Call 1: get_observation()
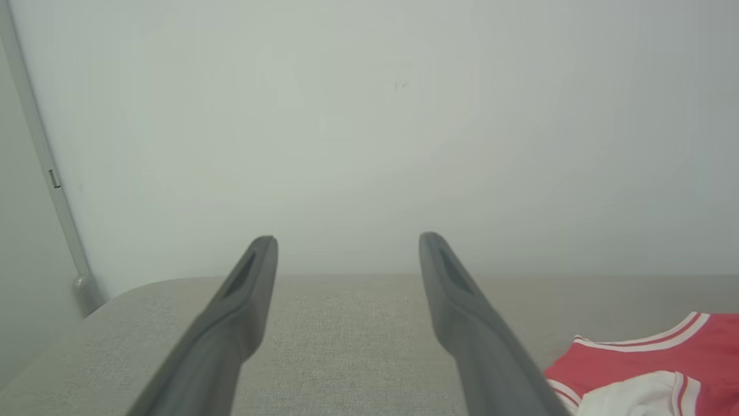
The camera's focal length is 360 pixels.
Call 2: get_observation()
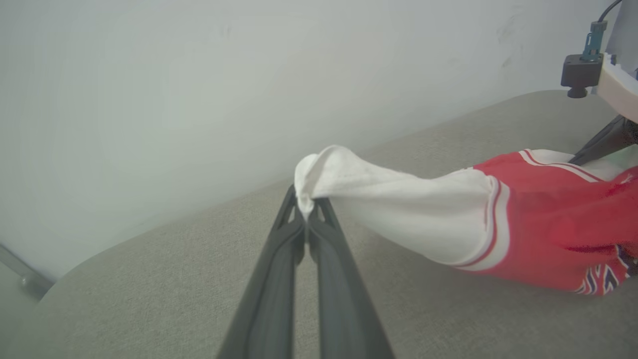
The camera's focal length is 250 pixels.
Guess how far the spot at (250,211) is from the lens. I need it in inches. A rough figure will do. 15 in
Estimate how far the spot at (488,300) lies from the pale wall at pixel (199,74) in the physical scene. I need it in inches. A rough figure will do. 22 in
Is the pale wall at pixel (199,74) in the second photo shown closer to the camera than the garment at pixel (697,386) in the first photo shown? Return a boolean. false
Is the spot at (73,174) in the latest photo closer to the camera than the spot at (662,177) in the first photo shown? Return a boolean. true
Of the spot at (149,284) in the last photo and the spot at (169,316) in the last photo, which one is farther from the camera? the spot at (149,284) in the last photo
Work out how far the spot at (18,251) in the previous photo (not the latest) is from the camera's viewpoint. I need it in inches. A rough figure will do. 23 in
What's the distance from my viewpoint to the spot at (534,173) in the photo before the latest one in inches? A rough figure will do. 25 in
